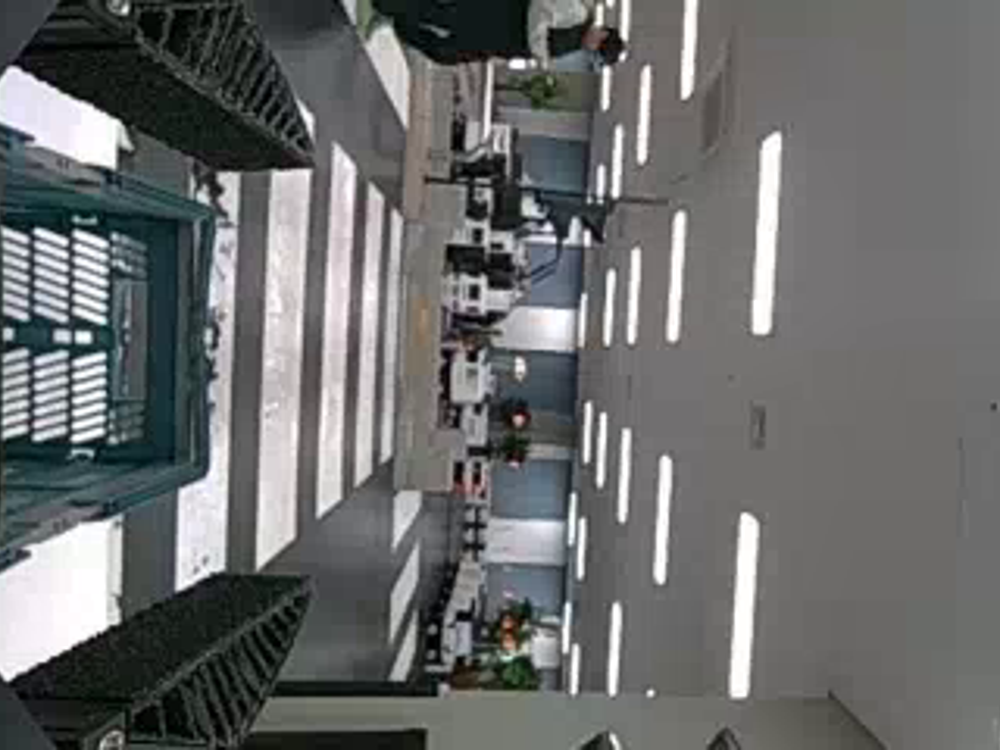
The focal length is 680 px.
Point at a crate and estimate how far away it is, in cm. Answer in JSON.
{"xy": [107, 242], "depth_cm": 48.5}
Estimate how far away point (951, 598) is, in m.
2.370
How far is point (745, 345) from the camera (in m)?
4.703
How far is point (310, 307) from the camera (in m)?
3.702
